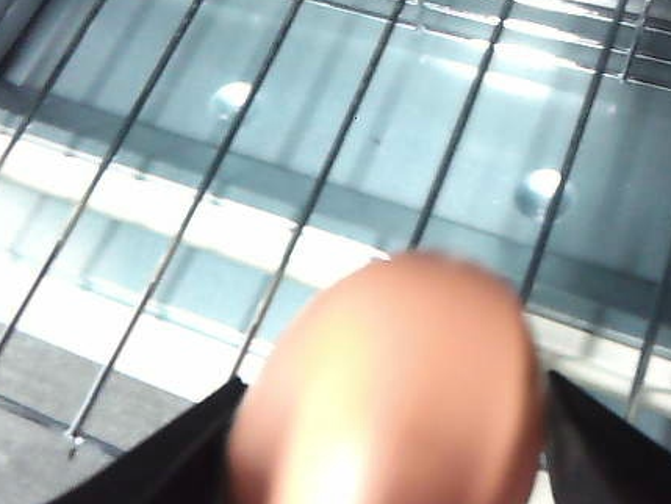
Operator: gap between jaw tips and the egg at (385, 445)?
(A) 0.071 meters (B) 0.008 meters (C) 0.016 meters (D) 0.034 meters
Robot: D
